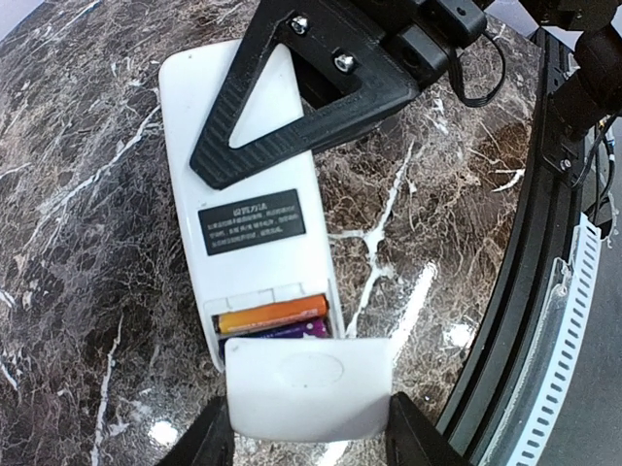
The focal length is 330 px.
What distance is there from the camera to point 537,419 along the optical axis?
209 millimetres

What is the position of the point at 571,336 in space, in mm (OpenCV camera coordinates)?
(254, 96, 233)

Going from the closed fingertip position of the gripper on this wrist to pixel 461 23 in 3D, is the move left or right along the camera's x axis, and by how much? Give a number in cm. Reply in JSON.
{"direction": "right", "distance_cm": 4.6}

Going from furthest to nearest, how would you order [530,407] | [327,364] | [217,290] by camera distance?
[530,407]
[217,290]
[327,364]

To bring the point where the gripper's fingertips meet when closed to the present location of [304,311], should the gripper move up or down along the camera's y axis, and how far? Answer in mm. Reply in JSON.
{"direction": "up", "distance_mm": 25}

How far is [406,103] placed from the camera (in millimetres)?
104

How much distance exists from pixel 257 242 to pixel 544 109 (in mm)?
387

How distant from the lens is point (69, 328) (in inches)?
8.19

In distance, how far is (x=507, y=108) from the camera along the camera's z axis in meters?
0.306

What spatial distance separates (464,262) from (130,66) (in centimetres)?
36.6

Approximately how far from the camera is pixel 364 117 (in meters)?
0.105

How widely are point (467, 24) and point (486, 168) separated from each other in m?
0.232

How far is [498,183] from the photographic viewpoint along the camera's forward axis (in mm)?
273

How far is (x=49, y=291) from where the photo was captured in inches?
8.42

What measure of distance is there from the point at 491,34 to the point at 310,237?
43.9cm

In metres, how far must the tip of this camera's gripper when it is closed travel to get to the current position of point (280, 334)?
0.036

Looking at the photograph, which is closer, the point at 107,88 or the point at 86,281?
the point at 86,281

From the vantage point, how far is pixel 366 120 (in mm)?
106

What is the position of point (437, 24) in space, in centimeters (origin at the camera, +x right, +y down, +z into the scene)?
(4.3, -6.7, 8.6)

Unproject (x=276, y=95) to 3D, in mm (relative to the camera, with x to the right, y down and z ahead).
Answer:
(-10, -50, 114)

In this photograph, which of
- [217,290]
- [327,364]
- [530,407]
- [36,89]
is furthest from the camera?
[36,89]

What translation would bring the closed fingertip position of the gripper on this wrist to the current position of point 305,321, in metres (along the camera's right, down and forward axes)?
(-0.001, -0.021, 0.032)

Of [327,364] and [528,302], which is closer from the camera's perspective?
[327,364]

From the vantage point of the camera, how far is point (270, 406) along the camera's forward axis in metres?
0.091

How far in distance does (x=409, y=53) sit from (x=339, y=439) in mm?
123

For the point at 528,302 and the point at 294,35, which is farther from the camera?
the point at 528,302

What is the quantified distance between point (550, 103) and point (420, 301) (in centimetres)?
30.3
